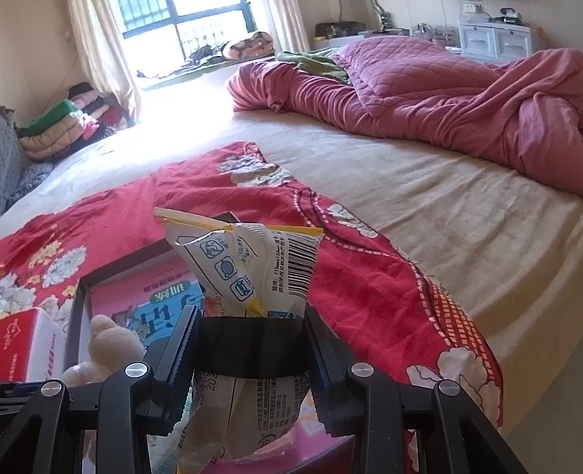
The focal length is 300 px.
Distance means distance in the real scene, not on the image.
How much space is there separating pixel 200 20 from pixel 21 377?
3912mm

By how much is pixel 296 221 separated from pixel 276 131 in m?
0.485

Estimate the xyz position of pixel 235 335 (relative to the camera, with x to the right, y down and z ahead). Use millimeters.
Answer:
(-17, 31, 89)

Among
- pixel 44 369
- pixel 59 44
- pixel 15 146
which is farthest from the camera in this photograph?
pixel 59 44

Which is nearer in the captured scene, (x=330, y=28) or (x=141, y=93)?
(x=141, y=93)

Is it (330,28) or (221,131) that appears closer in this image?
(221,131)

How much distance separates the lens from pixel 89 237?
473mm

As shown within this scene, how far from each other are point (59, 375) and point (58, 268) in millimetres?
316

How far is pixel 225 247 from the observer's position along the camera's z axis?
9.4cm

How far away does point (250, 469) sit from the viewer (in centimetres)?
14.9

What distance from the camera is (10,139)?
111.0cm

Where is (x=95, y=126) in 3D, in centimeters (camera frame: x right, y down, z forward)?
(-129.8, -76.2, 157.7)

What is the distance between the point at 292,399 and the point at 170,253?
1.011 feet

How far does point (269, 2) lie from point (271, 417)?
326.4 centimetres

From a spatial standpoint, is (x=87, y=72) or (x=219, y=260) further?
(x=87, y=72)

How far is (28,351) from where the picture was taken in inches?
6.11

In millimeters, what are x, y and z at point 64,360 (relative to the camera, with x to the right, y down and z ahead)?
(-210, 120, 201)

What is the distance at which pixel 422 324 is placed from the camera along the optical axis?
21.9 centimetres

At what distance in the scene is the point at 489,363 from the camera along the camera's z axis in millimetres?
180

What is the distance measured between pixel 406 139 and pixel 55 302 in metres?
0.691

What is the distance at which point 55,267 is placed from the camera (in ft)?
1.347

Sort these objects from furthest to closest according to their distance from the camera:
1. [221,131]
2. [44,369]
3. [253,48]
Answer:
[253,48] > [221,131] > [44,369]

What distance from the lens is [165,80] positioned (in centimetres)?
241.3
